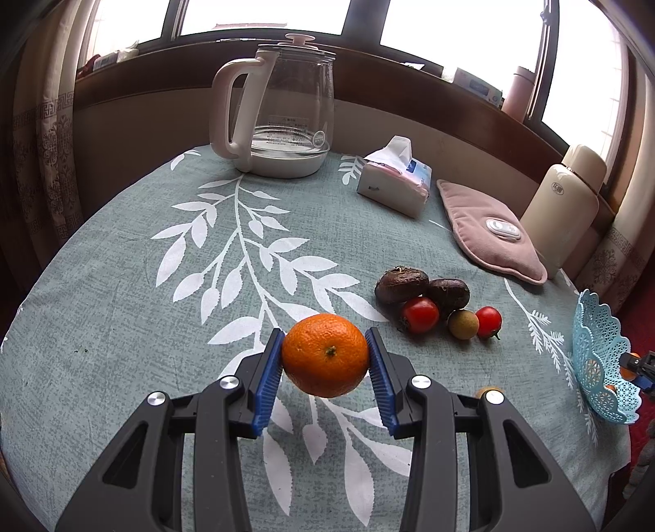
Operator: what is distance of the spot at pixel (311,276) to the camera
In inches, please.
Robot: 7.9 in
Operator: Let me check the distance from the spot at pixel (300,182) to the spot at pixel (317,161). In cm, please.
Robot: 4.5 cm
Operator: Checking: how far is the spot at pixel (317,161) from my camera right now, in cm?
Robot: 33.8 cm
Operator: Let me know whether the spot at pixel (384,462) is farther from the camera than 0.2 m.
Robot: No
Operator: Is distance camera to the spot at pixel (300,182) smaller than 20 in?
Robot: Yes
